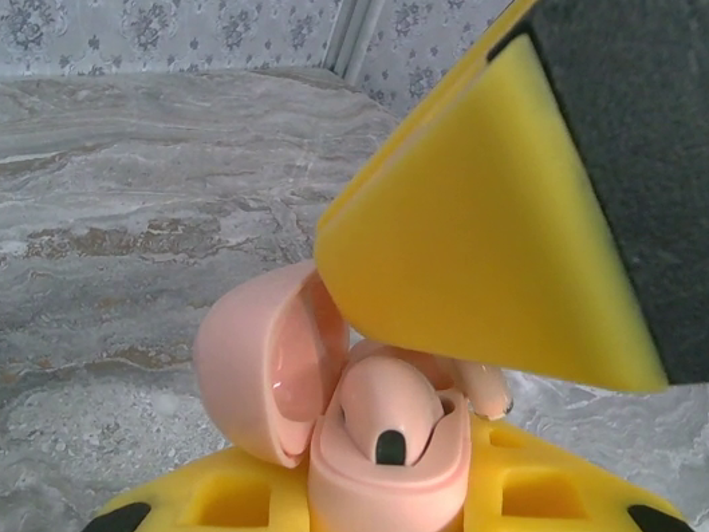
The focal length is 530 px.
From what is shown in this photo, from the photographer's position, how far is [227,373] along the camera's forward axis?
62mm

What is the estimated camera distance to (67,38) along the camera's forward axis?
488 mm

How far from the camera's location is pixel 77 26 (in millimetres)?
488

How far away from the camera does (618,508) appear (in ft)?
0.196

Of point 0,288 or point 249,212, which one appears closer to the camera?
point 0,288

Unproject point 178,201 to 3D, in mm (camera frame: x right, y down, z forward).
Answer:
(-129, -48, 392)

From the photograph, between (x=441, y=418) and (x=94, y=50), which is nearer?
(x=441, y=418)

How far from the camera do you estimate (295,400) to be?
6.8 cm

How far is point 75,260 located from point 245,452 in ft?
0.939

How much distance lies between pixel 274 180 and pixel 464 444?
1.364 ft

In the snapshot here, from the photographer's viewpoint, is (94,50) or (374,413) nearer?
(374,413)

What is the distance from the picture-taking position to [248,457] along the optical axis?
7.2cm

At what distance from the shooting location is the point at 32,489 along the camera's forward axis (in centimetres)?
21.8

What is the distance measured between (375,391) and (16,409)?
23.7cm

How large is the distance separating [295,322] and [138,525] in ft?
0.093

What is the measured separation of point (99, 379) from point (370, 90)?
0.640 metres

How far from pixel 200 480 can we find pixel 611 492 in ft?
0.167

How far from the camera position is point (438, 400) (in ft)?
0.238

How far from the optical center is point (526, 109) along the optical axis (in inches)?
1.69

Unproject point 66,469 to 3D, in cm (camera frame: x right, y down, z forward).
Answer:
(-12.1, 8.6, 22.7)

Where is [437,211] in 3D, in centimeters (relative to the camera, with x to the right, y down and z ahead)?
(0.8, -0.5, 5.2)

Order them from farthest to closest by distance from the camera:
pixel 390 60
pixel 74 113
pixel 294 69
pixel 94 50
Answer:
pixel 390 60, pixel 294 69, pixel 94 50, pixel 74 113

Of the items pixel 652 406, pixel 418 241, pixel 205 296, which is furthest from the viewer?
pixel 652 406
